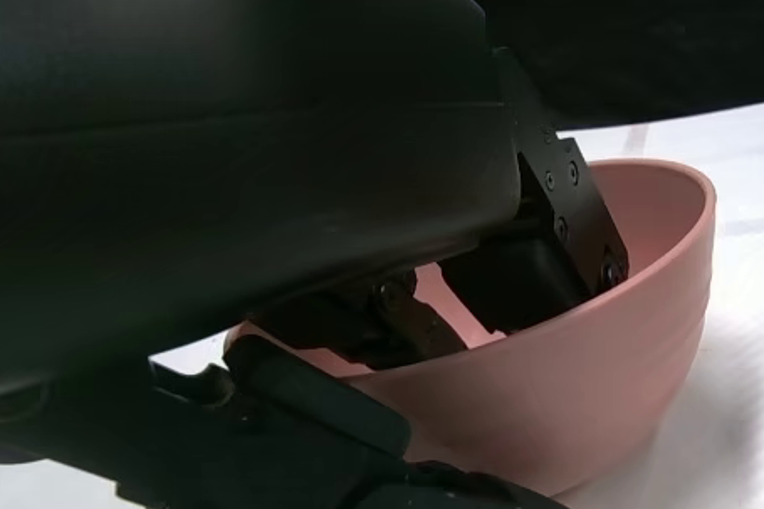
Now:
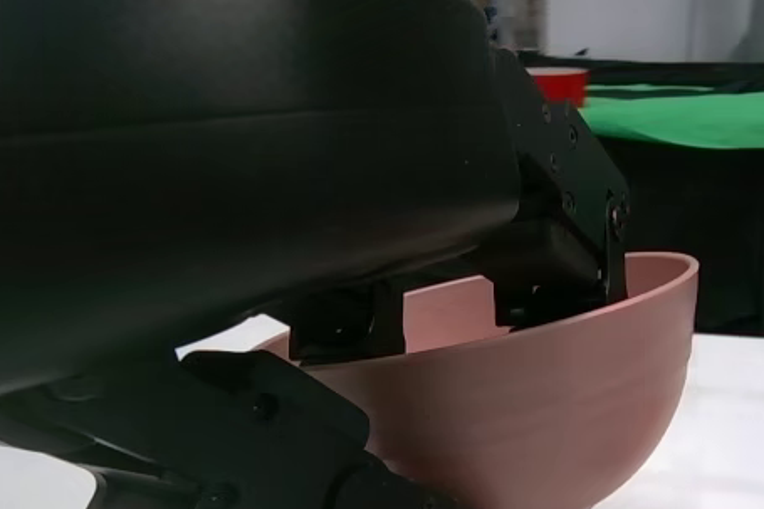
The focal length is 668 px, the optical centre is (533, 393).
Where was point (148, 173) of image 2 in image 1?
on the gripper
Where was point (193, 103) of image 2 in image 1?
on the gripper
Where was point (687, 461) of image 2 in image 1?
out of view
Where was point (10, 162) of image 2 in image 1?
on the gripper
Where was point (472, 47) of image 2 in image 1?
on the gripper
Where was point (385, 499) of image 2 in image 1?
on the gripper
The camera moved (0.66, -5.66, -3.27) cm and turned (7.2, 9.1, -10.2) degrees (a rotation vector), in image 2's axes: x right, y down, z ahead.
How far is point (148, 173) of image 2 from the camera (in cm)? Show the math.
In image 1: it moves with the camera, so can't triangulate
Estimated depth ≈ 5.8 cm
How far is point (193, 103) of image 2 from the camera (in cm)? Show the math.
In image 1: it moves with the camera, so can't triangulate
Estimated depth ≈ 6.0 cm
